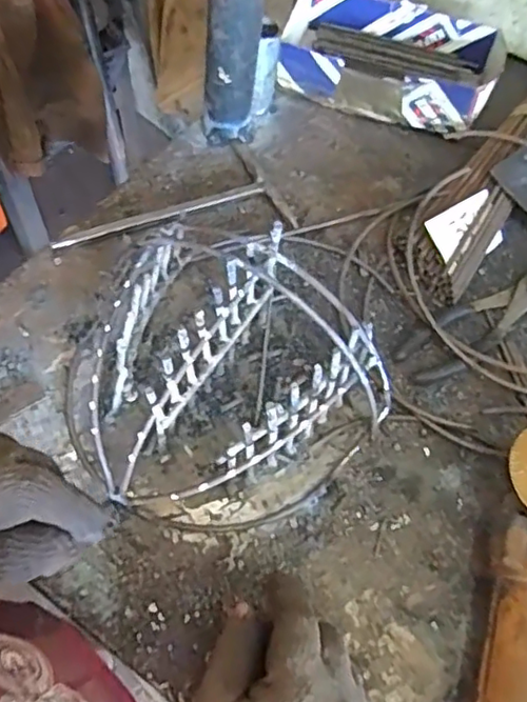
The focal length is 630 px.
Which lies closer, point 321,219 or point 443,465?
point 443,465

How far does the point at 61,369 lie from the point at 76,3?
2.978ft

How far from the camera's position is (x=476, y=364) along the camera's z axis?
535mm

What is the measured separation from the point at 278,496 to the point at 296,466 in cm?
2.7

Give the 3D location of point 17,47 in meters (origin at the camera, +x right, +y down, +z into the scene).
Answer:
(-0.379, -0.468, 0.933)

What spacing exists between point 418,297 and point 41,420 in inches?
13.04

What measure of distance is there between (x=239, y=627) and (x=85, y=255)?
33.0 cm

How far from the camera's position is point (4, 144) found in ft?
3.478

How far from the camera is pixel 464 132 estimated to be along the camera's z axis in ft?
2.135

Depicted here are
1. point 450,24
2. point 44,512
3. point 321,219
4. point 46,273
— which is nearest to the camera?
point 44,512

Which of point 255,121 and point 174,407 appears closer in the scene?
point 174,407

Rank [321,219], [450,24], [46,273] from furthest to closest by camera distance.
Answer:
[450,24] → [321,219] → [46,273]

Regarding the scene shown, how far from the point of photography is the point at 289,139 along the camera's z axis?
0.661 metres

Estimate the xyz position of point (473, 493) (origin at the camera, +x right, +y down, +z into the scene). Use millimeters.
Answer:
(162, 107, 498)

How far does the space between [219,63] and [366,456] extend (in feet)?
1.204

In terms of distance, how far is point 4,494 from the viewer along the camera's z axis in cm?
34.1

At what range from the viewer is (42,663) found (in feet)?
1.085

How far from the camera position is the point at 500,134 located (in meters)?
0.643

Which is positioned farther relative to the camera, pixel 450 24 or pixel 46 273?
pixel 450 24

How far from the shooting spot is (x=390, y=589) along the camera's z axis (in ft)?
1.516

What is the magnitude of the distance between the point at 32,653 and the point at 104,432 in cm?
17.9

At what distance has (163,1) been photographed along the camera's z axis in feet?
3.334

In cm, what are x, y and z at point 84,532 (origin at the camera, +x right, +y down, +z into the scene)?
(-9.9, 9.8, 36.6)
